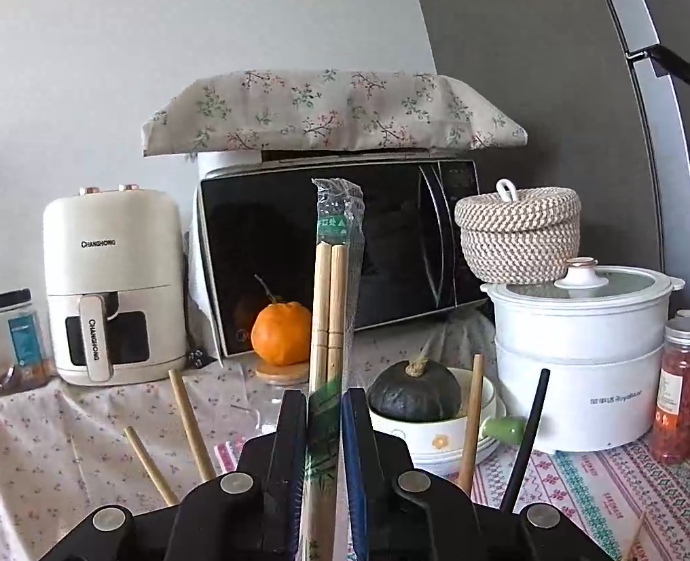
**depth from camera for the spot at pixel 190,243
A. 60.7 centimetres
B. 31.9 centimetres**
A

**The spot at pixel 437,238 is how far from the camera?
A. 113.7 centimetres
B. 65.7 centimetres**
B

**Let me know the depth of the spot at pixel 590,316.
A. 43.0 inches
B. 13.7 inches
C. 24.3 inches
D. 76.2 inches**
B

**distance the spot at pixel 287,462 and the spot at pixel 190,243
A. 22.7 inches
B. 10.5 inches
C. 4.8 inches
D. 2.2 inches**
A

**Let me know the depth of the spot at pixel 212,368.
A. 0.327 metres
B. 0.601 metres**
B

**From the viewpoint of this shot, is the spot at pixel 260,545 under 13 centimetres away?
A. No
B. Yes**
B

